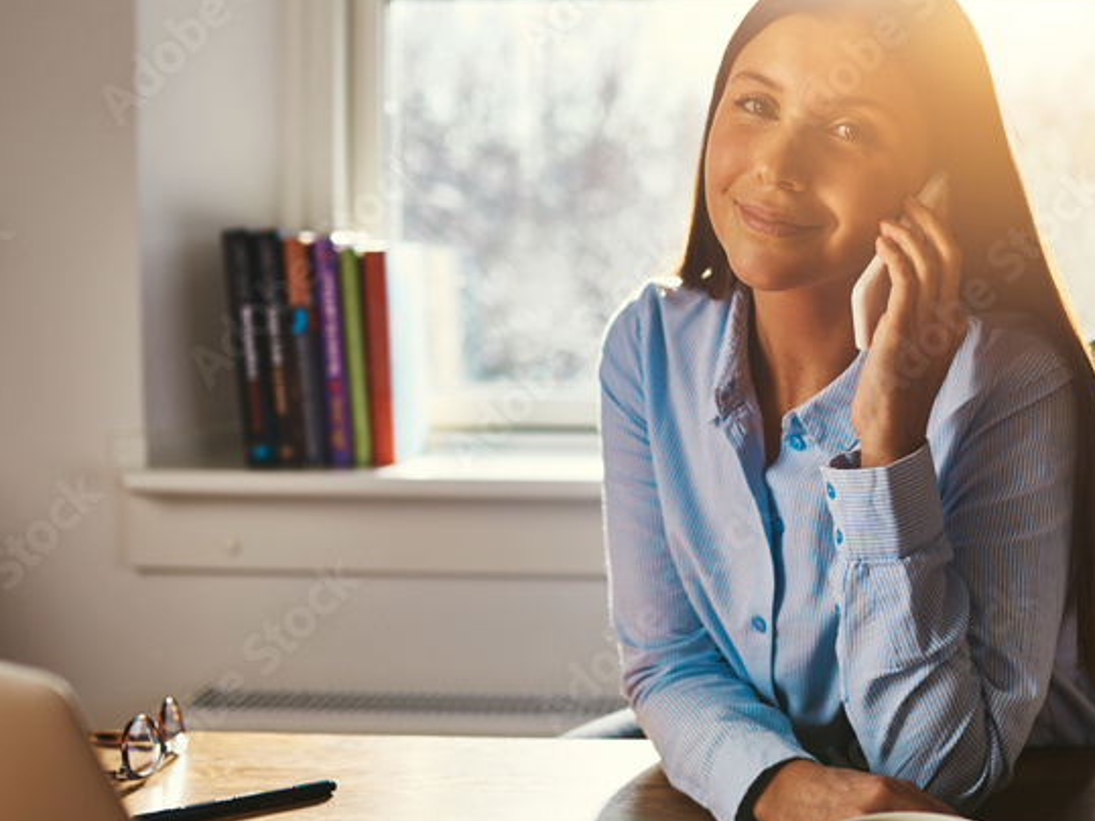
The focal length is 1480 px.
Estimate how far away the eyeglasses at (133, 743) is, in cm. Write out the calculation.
Edge pixels: (92, 741), (176, 700)
Actual size ≈ 7.1 cm
Size in pixels = √((176 − 92)² + (741 − 700)²) = 93 px
Depth = focal length × actual size / size in pixels = 1480 × 7.1 / 93 = 113.0 cm
